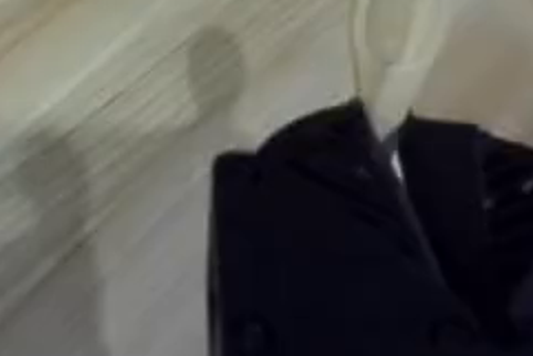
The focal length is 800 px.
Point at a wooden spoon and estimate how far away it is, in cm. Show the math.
Pixel: (401, 27)
Edge pixels: (351, 22), (433, 60)
Apparent span = sqrt((433 - 351)^2 + (60 - 22)^2) = 90 px
Real span ≈ 2.2 cm
Distance = focal length * real span / apparent span = 800 * 2.2 / 90 = 19.6 cm
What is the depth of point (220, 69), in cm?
34.0
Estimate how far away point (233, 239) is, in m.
0.146
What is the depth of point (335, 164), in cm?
16.5
